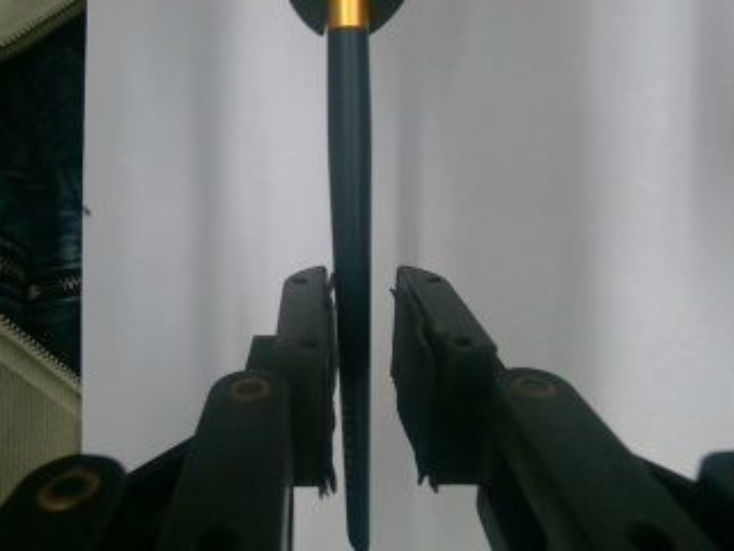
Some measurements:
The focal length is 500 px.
Pixel column 684, row 347 sits 196mm from the camera.
The teal barrel near column 349, row 148 lies at roughly 78mm from the camera.
Relative to the camera, pixel column 173, row 317 is deeper than pixel column 508, row 529 by 107mm.
